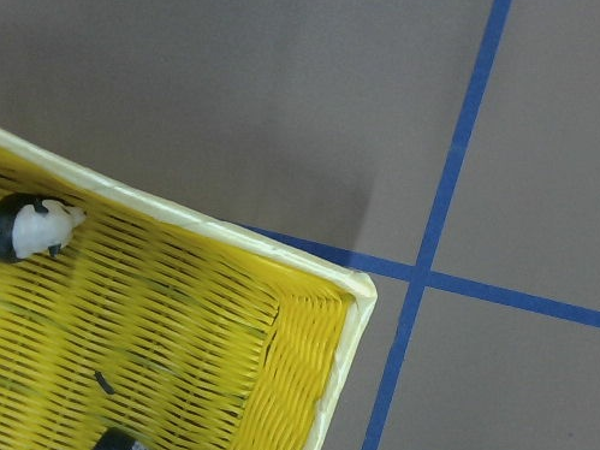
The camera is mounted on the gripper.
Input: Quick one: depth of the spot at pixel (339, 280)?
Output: 0.247 m
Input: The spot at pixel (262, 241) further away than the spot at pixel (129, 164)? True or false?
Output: false
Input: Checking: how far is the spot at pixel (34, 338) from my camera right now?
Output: 0.322 m
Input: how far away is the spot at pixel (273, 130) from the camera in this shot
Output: 0.329 m
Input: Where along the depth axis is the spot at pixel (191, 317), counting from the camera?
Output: 0.324 m
